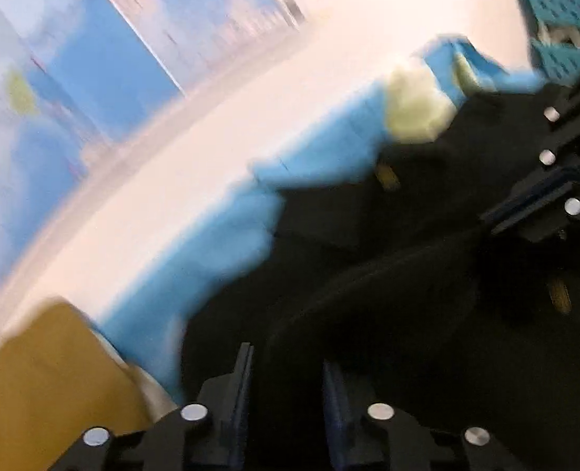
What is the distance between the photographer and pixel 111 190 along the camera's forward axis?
0.923 ft

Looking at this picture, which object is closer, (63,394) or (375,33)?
(63,394)

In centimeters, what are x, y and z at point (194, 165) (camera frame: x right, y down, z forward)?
(-9.6, -7.3, 31.7)

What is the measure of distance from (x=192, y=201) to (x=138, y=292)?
0.113 m

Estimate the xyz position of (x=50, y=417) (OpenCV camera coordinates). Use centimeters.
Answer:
(-15.3, 11.1, 14.1)

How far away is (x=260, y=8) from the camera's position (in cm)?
27.9

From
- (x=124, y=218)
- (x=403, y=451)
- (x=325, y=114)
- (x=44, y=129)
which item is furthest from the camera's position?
(x=325, y=114)

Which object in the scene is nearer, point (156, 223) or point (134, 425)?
point (134, 425)

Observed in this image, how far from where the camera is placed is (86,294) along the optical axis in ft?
0.989

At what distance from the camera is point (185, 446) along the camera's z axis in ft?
0.202

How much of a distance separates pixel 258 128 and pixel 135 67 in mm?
144

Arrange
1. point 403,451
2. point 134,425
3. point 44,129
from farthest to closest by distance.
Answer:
point 44,129 > point 134,425 > point 403,451

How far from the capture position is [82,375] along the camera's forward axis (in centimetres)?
17.6

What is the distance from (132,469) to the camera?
57mm

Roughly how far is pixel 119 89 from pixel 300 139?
0.660 ft

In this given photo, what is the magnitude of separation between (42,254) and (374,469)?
1.125 ft

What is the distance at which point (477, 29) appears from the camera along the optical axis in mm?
440

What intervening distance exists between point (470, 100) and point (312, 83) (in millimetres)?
178

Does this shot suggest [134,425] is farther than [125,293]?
No

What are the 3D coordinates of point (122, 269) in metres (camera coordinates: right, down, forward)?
(-0.180, 0.033, 0.315)

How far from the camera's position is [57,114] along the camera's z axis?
0.226 m

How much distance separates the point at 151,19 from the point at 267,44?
0.405ft

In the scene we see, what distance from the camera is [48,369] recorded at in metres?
0.176
